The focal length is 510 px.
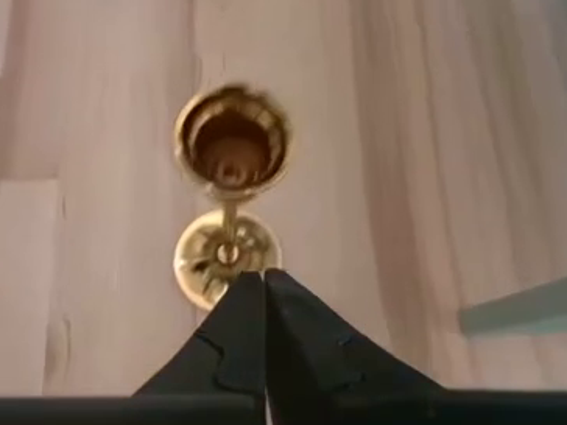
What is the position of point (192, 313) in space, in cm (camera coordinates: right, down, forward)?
(-5.7, 6.2, 30.8)

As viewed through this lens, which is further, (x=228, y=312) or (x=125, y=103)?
(x=125, y=103)

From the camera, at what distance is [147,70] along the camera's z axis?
348mm

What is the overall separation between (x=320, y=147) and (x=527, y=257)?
148 mm

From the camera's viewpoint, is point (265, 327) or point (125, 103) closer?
point (265, 327)

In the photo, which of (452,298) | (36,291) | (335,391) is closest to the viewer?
(335,391)

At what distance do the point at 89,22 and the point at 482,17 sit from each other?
28.7 centimetres

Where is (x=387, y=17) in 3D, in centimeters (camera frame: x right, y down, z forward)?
(7.4, -14.2, 37.9)

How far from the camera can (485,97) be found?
0.372 metres

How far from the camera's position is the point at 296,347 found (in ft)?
0.247

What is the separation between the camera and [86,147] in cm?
32.9

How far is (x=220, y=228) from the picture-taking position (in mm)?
317

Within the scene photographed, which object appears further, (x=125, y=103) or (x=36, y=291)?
(x=125, y=103)

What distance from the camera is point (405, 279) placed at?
33.1 centimetres

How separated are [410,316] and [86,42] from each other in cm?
28.9

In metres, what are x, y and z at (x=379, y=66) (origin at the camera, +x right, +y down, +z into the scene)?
(0.066, -0.104, 0.369)

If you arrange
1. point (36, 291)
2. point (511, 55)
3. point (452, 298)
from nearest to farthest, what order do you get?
point (36, 291) → point (452, 298) → point (511, 55)

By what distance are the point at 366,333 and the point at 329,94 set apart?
0.533 feet

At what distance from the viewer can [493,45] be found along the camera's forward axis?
0.382m

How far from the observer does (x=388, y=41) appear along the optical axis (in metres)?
0.374

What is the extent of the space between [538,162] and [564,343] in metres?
0.117

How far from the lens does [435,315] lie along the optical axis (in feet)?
1.073

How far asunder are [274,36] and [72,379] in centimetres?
26.7
